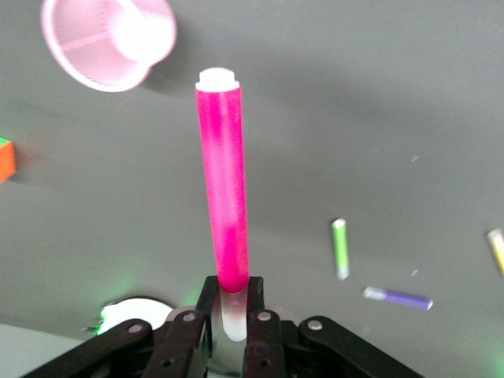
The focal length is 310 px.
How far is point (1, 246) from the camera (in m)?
0.578
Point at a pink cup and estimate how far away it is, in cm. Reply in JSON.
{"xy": [111, 40], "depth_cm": 34.5}
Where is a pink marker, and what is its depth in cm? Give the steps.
Position in the image: (222, 190)
Edges: (208, 204), (244, 202)
Size in the image = sqrt((244 - 208)**2 + (204 - 202)**2) = 36 px
Real size ~ 1.5 cm
Distance from the camera = focal length * real size / size in the image = 310 * 1.5 / 36 = 12.9 cm
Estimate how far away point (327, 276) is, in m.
0.564
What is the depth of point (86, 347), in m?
0.102
